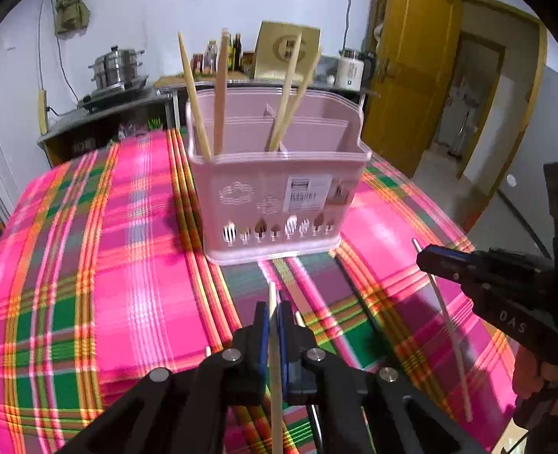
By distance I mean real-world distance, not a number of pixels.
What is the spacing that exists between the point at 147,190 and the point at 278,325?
28.4cm

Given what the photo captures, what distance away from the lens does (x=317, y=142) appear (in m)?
0.21

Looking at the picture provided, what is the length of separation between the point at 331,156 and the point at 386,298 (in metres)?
0.15

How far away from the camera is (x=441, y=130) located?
2711 mm

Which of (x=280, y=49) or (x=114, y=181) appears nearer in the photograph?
(x=114, y=181)

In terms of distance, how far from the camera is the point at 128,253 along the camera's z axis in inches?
8.43

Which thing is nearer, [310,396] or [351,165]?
[310,396]

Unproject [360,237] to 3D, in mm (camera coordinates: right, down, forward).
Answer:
(97, 11, 267)

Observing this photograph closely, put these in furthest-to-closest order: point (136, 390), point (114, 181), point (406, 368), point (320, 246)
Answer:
point (114, 181) → point (320, 246) → point (406, 368) → point (136, 390)

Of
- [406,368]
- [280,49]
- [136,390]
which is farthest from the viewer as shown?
[280,49]

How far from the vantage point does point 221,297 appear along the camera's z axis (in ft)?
0.64

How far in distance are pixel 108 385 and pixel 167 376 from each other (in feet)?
0.45

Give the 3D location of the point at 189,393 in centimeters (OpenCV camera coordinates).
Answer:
(-3.0, 5.5, 5.9)

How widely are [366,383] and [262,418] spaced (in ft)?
0.36

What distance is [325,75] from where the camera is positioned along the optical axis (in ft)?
3.94

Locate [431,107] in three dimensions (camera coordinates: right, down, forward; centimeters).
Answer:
(125.5, -101.5, 144.5)

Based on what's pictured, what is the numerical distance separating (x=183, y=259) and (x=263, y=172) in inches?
4.78

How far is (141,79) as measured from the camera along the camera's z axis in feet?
2.72

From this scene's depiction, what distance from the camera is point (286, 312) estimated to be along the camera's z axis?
107 millimetres

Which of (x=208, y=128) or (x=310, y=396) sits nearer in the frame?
(x=310, y=396)

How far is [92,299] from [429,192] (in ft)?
7.70

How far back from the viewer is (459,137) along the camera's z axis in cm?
283.6

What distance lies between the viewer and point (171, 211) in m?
0.27
